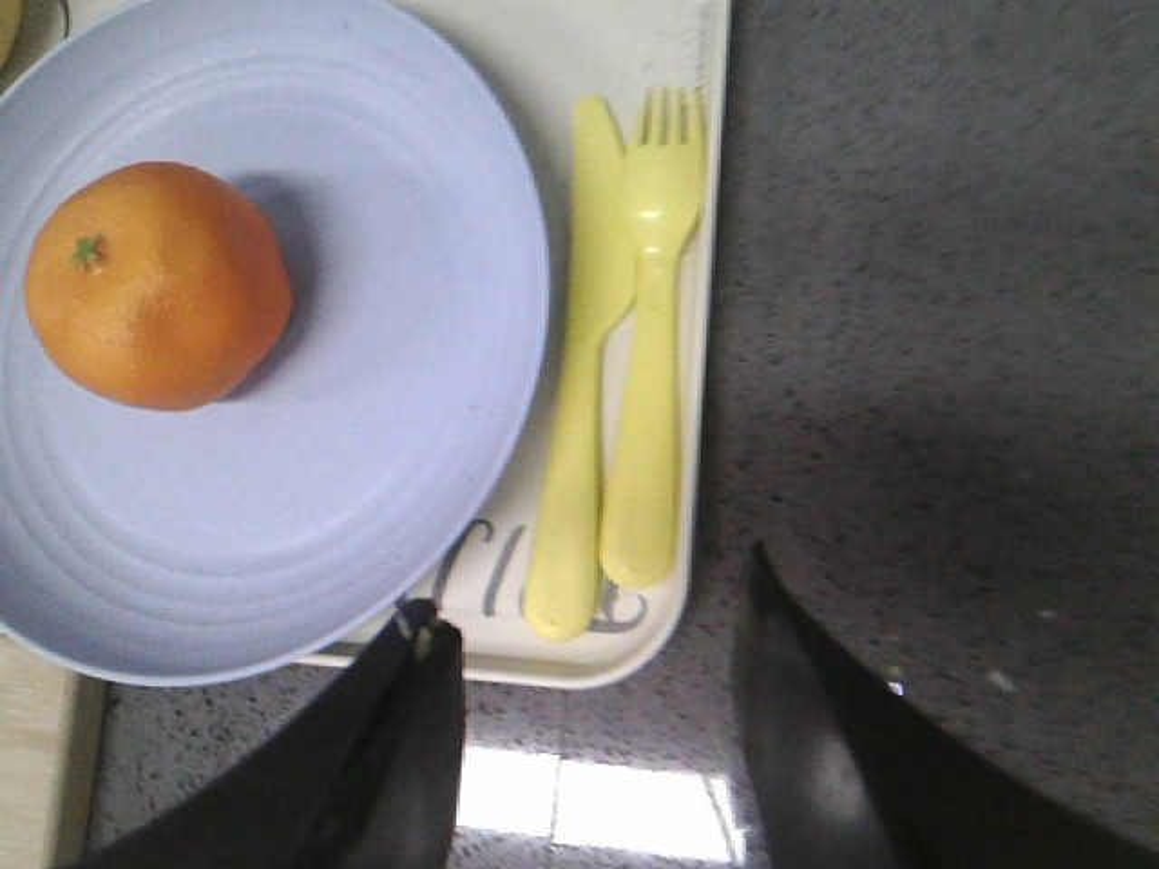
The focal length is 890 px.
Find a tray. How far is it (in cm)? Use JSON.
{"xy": [707, 272], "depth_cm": 26.9}
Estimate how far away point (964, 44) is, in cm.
27.4
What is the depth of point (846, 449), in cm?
26.4
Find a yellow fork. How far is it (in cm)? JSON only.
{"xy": [647, 346], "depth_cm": 27.2}
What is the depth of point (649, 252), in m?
0.28
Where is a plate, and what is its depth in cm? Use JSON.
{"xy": [328, 471], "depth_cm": 29.2}
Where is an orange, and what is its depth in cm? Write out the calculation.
Location: (156, 283)
Edge pixels: (80, 384), (235, 190)
Span in the image = sqrt((235 - 80)^2 + (384 - 190)^2) = 248 px
True span: about 7.1 cm
Depth = focal length * true span / span in the image = 890 * 7.1 / 248 = 25.5 cm
